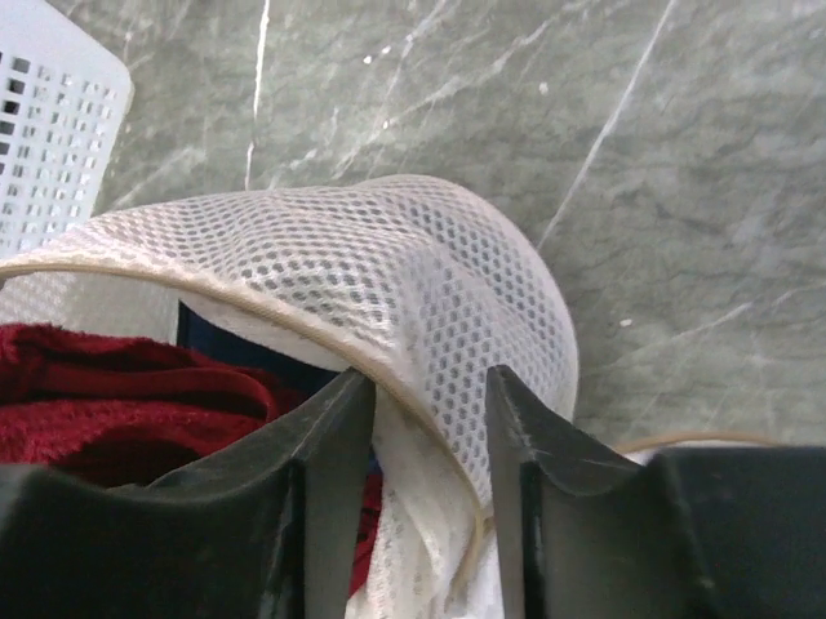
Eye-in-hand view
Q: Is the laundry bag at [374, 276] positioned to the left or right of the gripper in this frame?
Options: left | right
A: left
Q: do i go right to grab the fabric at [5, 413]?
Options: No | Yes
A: No
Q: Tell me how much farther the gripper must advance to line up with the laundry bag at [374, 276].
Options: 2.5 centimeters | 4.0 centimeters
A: 2.5 centimeters
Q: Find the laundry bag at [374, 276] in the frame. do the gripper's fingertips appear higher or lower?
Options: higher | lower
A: lower
